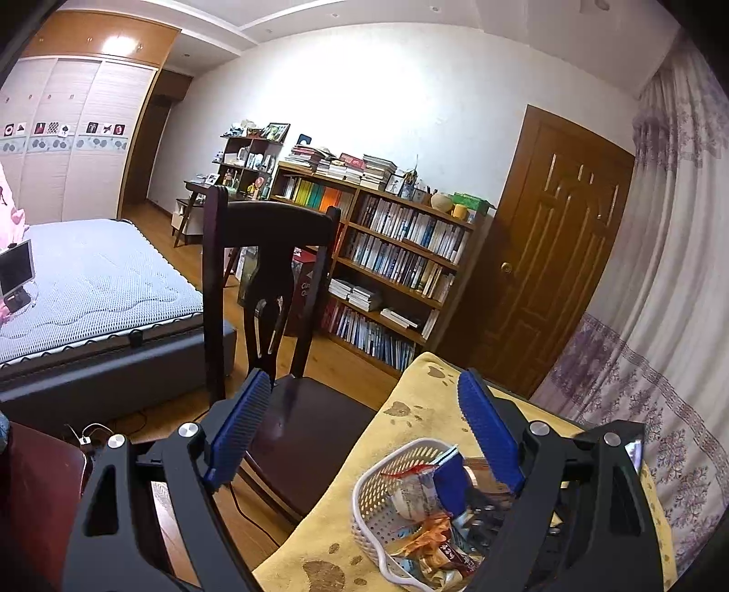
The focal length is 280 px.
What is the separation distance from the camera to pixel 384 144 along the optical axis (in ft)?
6.24

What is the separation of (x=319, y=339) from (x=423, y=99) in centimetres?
199.2

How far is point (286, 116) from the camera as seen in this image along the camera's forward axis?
2305mm

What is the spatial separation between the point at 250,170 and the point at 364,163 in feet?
4.28

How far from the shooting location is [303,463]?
58.6 cm

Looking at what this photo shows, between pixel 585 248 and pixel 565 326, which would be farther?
pixel 565 326

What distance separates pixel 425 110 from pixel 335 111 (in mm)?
815

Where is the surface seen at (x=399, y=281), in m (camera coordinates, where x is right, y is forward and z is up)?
(0.249, 1.835, 0.114)

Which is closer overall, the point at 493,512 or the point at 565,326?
the point at 493,512

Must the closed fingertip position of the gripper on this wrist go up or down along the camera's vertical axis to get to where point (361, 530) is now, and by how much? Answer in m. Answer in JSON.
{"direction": "down", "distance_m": 0.136}

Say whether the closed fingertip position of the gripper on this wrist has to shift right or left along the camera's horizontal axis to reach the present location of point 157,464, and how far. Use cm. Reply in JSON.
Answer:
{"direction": "left", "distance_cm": 6.1}

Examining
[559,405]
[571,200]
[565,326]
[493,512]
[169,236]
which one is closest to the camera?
[493,512]

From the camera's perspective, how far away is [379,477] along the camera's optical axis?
0.760 ft

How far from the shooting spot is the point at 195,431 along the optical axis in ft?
0.23

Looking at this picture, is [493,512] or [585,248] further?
[585,248]

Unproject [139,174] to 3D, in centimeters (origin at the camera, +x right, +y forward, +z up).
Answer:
(-416.5, 363.2, 233.0)

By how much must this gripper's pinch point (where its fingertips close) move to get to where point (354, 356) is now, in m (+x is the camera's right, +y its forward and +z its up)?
(-0.054, 1.841, -0.376)

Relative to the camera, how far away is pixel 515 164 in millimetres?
1492

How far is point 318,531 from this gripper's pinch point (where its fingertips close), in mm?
198

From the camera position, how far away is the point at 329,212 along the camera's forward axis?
0.77 metres

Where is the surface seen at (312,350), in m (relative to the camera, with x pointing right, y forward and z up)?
(-0.334, 1.875, -0.354)

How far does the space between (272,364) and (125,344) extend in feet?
2.03

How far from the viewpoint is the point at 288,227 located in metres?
0.64

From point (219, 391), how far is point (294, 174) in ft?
6.47

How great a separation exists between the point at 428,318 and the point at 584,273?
1122mm

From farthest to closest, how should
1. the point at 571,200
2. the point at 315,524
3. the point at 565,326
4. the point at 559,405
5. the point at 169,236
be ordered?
the point at 169,236 → the point at 565,326 → the point at 571,200 → the point at 559,405 → the point at 315,524

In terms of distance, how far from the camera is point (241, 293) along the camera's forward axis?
6.722ft
